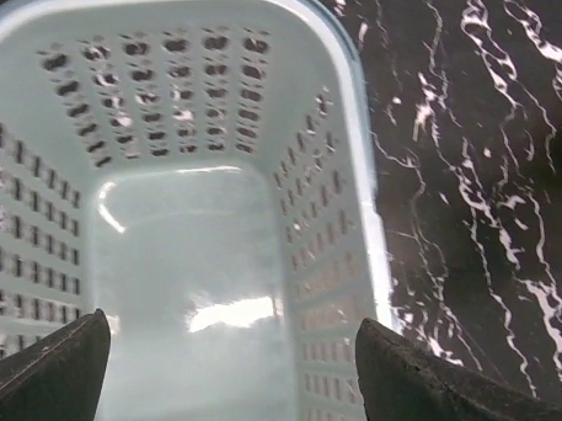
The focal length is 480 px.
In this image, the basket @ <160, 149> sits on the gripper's left.
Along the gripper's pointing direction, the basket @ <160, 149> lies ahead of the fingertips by 8.9 inches.
